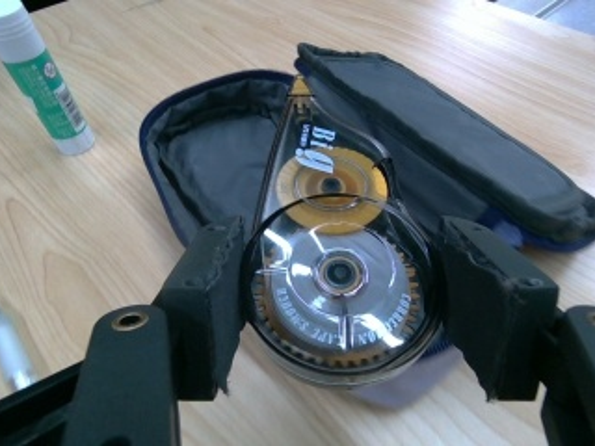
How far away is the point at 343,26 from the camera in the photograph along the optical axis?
0.39m

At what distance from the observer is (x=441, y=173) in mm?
202

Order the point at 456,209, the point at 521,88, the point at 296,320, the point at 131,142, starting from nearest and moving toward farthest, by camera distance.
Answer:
the point at 296,320
the point at 456,209
the point at 131,142
the point at 521,88

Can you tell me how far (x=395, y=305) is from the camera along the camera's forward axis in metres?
0.08

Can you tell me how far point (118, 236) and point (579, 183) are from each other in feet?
0.95

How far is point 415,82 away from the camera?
0.961 ft

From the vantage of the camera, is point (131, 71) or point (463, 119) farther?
point (131, 71)

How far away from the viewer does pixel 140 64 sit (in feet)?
1.18

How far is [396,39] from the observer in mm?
375

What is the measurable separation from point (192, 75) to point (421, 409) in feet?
1.00

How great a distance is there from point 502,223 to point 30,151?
31.0 cm

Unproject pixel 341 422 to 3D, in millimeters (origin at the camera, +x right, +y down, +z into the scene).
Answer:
(19, 86, 173)

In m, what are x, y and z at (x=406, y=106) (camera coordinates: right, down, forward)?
(0.066, -0.070, 0.243)

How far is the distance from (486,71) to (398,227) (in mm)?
318

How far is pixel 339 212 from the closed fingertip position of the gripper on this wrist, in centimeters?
2.7

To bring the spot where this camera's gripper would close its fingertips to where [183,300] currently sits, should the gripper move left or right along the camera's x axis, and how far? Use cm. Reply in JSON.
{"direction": "left", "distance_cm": 3.0}

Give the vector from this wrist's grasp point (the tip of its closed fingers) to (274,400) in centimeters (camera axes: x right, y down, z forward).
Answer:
(-2.2, 7.3, 6.8)

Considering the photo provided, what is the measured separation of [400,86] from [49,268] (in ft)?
0.81

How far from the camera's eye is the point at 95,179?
0.892ft

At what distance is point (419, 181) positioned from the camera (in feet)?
0.71

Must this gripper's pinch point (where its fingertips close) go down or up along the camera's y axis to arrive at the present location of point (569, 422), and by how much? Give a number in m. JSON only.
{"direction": "down", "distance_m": 0.023}

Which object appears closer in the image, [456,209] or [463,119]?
[456,209]

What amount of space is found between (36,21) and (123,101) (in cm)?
19.5

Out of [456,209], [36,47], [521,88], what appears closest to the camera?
[456,209]

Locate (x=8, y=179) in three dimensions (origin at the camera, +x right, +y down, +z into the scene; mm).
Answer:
(-194, -29, 275)

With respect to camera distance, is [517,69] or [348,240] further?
[517,69]

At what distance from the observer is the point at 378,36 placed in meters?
0.38
